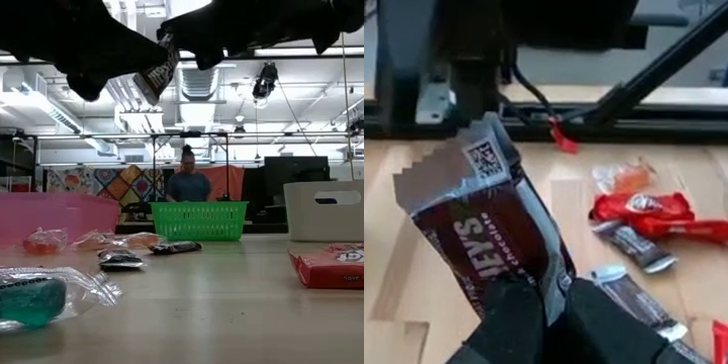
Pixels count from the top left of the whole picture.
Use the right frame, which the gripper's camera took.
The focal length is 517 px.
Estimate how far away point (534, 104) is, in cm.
61.8
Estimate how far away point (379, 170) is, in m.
0.525
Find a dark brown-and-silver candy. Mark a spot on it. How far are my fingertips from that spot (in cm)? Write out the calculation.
Where the fingertips would meet: at (549, 301), depth ≈ 11.0 cm
Dark brown-and-silver candy: at (484, 223), depth ≈ 9.5 cm
Ahead = object depth - fingertip depth = 9.5 - 11.0 = -1.5 cm
Right of the fingertips ≈ -1.3 cm
Down from the fingertips ≈ -1.7 cm
Total distance = √(ahead² + right² + down²) = √((-1.5)² + (-1.3)² + (-1.7)²) = 2.6 cm
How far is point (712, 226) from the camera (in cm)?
41.8
